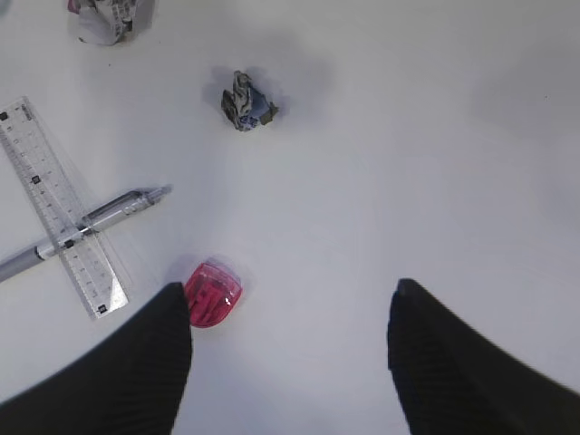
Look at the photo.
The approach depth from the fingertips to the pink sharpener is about 16 cm.
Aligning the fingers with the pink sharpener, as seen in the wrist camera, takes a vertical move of 12 cm down.
